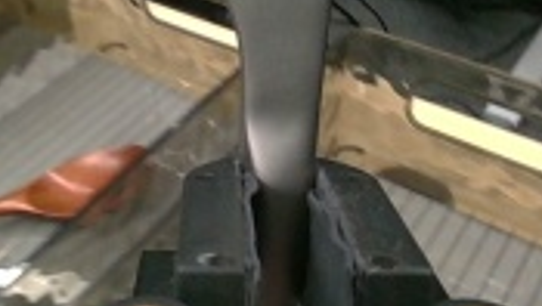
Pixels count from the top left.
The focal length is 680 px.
Which is the more distant of the point at 1,140 and the point at 193,279?
Answer:
The point at 1,140.
which is deeper the point at 202,208 or the point at 44,304
Answer:
The point at 44,304.
Can you tell how far the point at 171,91 is from the camera?
Answer:
Approximately 40.8 cm.
Estimate how far from the lens the point at 379,242 is.
Answer:
Approximately 8.0 cm.
Let me know whether the point at 453,75 is farther from the camera than 20 cm. Reply YES or NO.
Answer:
YES.
How far is it from the point at 379,242 over to the point at 193,279?
Answer:
Approximately 2.2 cm.
Straight-line distance, the point at 202,208 to the point at 171,91?
Answer:
Approximately 33.0 cm.
How far is the point at 1,140 away from the point at 453,75?
Answer:
Approximately 24.6 cm.
